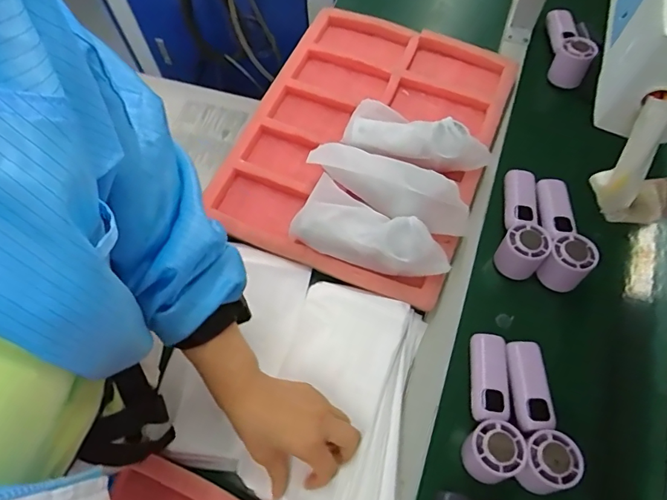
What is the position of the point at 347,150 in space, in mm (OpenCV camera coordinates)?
(17, -127, 572)

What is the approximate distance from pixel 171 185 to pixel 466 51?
1.797 ft

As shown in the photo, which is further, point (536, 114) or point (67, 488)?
point (536, 114)

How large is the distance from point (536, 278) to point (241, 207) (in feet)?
1.310

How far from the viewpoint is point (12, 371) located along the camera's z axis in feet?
0.699

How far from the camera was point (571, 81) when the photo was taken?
0.692 metres

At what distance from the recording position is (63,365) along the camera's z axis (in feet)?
0.768

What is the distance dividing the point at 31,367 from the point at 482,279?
53.2cm

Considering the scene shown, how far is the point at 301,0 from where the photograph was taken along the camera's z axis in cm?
95.0

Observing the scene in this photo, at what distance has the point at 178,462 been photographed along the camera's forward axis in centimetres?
47.5

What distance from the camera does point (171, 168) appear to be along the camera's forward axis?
353 mm

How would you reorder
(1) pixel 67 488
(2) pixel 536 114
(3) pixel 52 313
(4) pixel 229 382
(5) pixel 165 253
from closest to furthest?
1. (3) pixel 52 313
2. (1) pixel 67 488
3. (5) pixel 165 253
4. (4) pixel 229 382
5. (2) pixel 536 114

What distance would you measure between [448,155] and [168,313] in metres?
0.396

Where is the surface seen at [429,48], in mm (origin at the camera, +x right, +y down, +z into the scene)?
(155, -323, 723)

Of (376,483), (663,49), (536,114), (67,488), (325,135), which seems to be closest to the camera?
(663,49)

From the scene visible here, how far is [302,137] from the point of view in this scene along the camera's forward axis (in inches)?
25.25

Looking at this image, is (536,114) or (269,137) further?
(536,114)

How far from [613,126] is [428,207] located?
356mm

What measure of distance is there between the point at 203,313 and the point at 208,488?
0.700 ft

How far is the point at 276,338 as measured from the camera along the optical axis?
519 mm

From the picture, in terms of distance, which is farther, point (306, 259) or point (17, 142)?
point (306, 259)

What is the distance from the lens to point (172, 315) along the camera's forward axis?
0.362 metres

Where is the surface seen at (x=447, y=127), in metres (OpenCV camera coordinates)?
(0.147, -0.158, 0.580)
